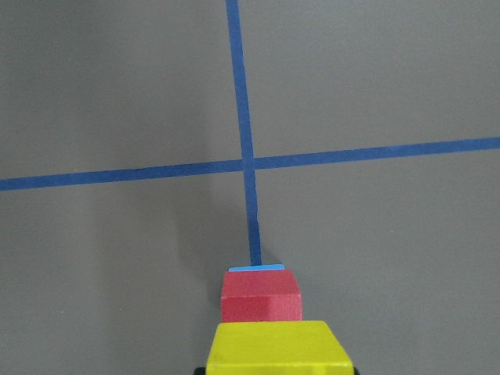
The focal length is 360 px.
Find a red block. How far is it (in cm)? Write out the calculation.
Pixel: (260, 297)
Edge pixels: (221, 294), (300, 292)
Size in pixels = √((300 − 221)² + (294 − 292)²) = 79 px
Real size ≈ 5.1 cm
Depth = focal length × real size / size in pixels = 360 × 5.1 / 79 = 23.2 cm
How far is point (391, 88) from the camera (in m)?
0.307
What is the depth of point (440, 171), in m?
0.314
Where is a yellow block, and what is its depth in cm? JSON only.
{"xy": [276, 348], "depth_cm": 14.9}
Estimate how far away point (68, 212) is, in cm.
31.6
